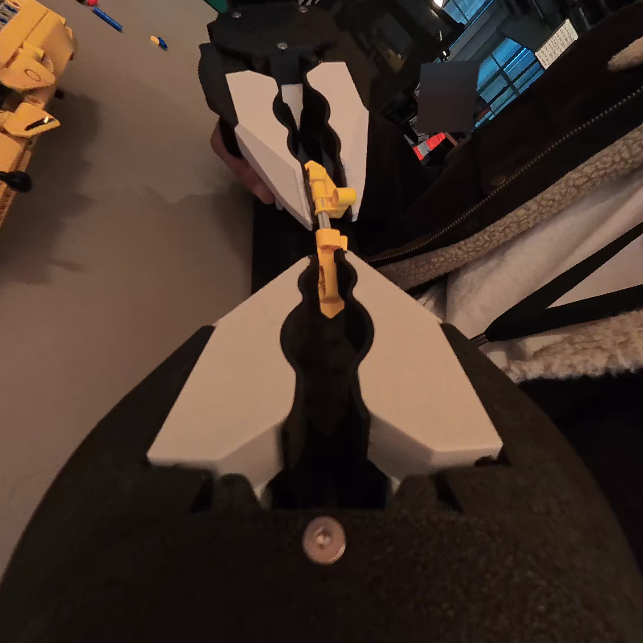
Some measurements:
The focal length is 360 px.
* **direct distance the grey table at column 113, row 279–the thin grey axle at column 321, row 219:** 11.2 centimeters.
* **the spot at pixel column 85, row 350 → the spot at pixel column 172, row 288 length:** 5.7 centimeters.
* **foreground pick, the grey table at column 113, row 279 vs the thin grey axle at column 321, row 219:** The thin grey axle.
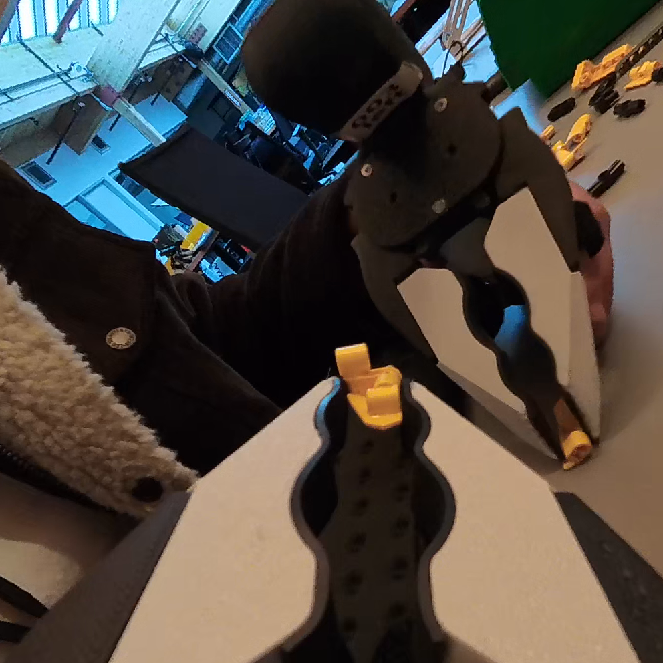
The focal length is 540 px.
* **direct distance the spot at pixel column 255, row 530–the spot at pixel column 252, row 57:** 16.0 centimeters.
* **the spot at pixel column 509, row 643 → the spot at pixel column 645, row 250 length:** 25.6 centimeters.
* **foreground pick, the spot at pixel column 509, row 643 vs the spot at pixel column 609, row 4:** The spot at pixel column 509, row 643.
